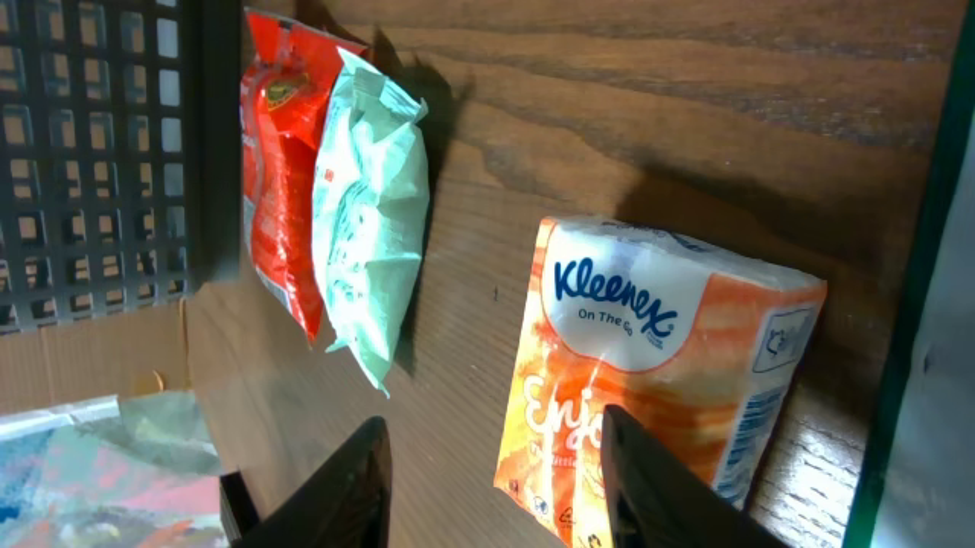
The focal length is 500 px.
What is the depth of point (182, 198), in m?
0.413
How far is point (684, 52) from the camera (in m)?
0.110
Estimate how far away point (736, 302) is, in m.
0.082
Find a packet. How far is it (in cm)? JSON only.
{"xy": [668, 324], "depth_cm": 8.8}
